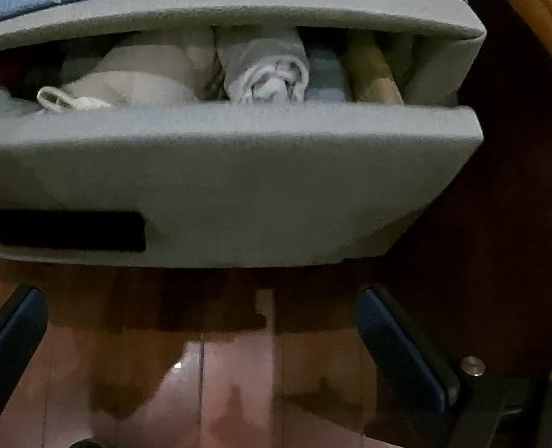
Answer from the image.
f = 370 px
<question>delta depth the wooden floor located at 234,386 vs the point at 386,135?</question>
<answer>Around 0.357 meters deeper.</answer>
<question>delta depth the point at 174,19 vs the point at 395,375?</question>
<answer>Around 0.053 meters deeper.</answer>
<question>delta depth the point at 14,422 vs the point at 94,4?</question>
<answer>Around 0.289 meters deeper.</answer>
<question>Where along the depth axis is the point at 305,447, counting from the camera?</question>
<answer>Roughly 0.495 meters from the viewpoint.</answer>
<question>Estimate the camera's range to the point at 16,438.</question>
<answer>The point at 16,438 sits about 0.412 meters away.</answer>
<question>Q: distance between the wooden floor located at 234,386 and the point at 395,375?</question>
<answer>I'd say 0.480 meters.</answer>
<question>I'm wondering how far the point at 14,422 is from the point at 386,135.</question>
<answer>My estimate is 0.640 meters.</answer>
